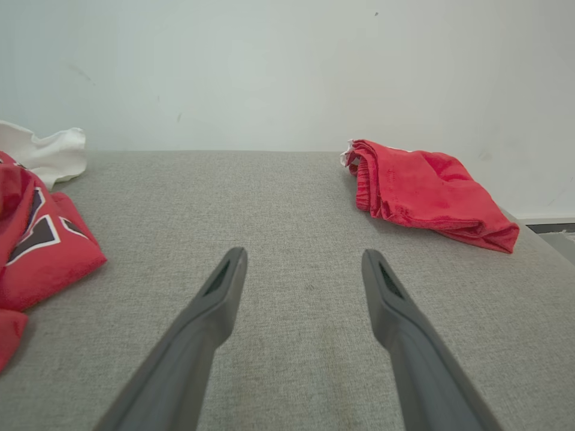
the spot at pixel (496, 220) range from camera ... 24.9 cm.
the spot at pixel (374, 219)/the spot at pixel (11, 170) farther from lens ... The spot at pixel (374, 219).
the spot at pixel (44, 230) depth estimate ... 19.8 cm.
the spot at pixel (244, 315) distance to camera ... 18.7 cm.
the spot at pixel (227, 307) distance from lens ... 8.3 cm.
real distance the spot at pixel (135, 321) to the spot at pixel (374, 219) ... 21.0 cm.
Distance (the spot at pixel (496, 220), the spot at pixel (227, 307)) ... 26.2 cm.
